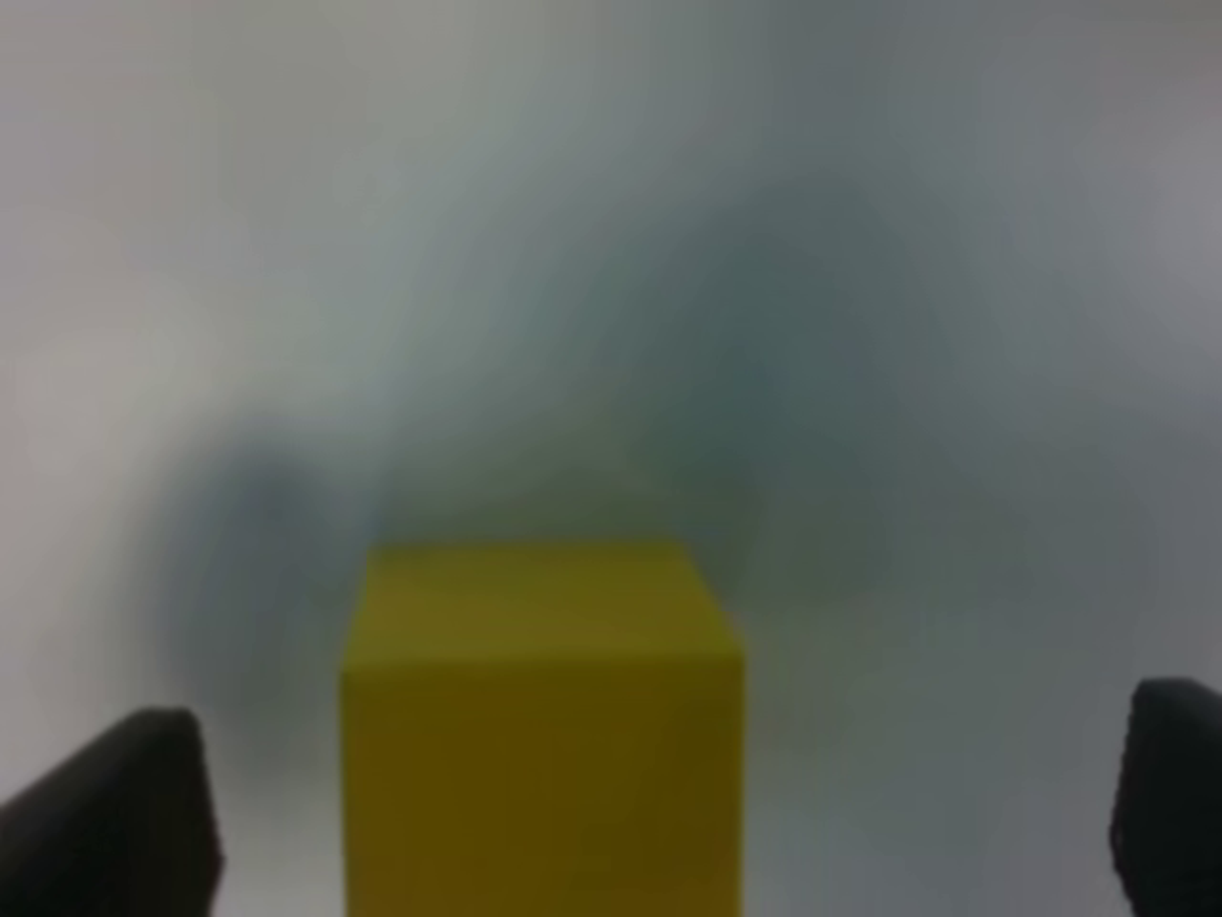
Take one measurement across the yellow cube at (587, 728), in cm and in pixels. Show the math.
Real span ≈ 3.8 cm
Edges: (340, 728), (743, 728)
Apparent span = 743 - 340 = 403 px
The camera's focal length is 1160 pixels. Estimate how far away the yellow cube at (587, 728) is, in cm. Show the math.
Distance = focal length × real span / apparent span = 1160 × 3.8 / 403 = 10.9 cm
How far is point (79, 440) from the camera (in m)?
0.137
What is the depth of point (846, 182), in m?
0.146
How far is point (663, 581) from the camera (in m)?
0.133
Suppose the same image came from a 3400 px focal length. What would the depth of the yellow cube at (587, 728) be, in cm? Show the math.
Distance = focal length × real span / apparent span = 3400 × 3.8 / 403 = 32.1 cm
